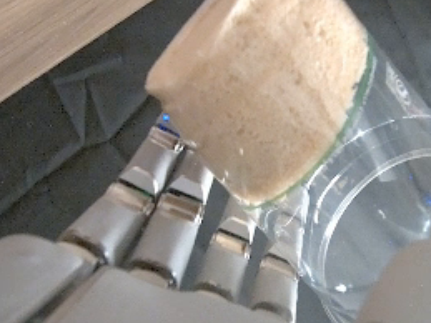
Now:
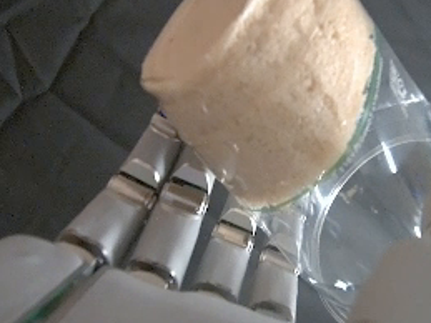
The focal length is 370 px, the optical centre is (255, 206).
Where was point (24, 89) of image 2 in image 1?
[87, 135]
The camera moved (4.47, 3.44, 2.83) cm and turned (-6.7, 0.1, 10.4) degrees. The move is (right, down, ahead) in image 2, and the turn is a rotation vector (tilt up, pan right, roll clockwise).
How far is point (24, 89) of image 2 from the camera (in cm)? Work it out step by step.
Match in image 1: (87, 135)
Lens distortion: small, but non-square pixels can throw off triangulation
Depth ≈ 46.9 cm
